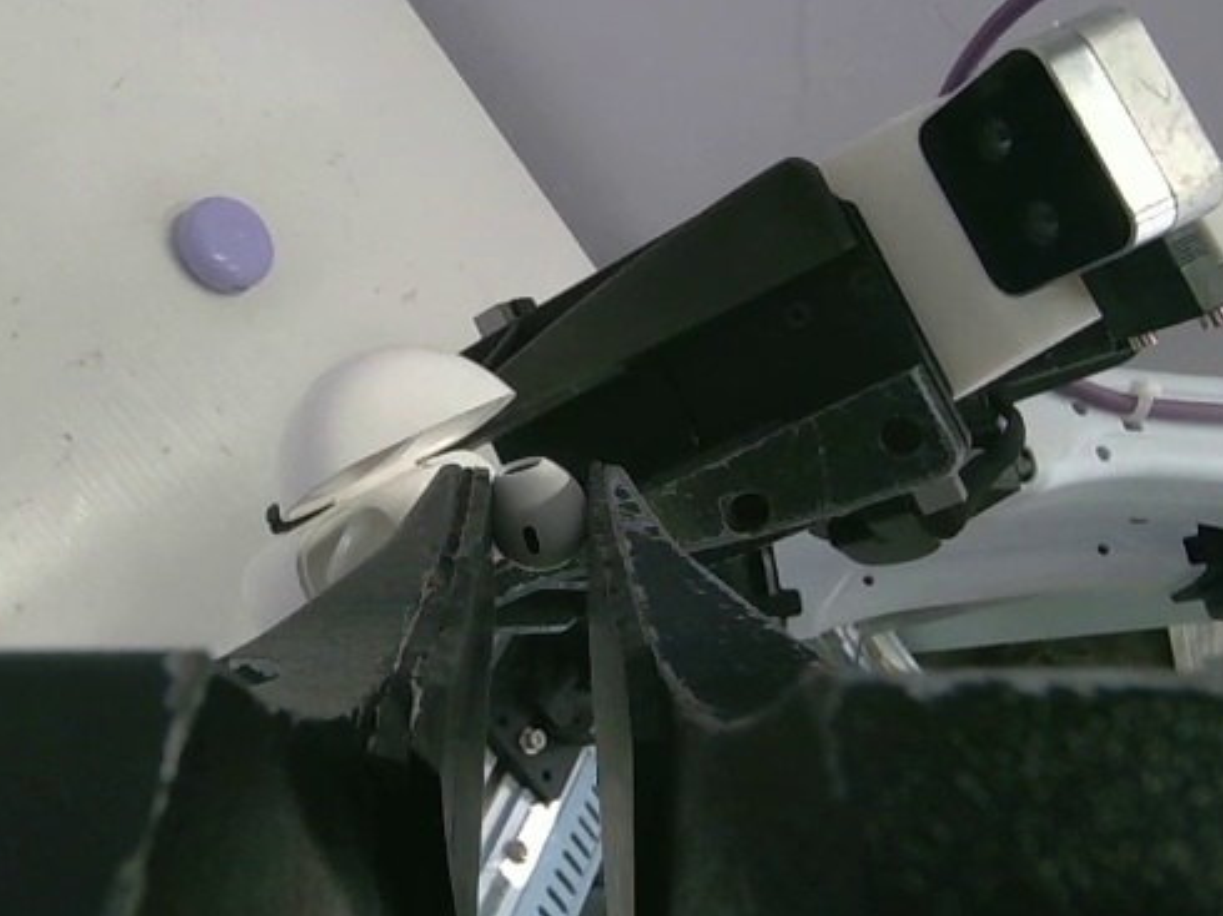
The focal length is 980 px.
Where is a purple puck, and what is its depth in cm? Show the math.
Location: (220, 238)
Edges: (195, 205), (253, 283)
Apparent size = √((253 - 195)² + (283 - 205)²) = 97 px
Physical size ≈ 4.7 cm
Depth = focal length × physical size / apparent size = 980 × 4.7 / 97 = 47.5 cm
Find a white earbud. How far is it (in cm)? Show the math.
Location: (542, 512)
Edges: (539, 460), (539, 567)
Apparent size = 567 - 460 = 107 px
Physical size ≈ 1.6 cm
Depth = focal length × physical size / apparent size = 980 × 1.6 / 107 = 14.7 cm
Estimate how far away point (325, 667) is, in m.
0.073
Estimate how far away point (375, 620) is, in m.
0.086
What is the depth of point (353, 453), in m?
0.141
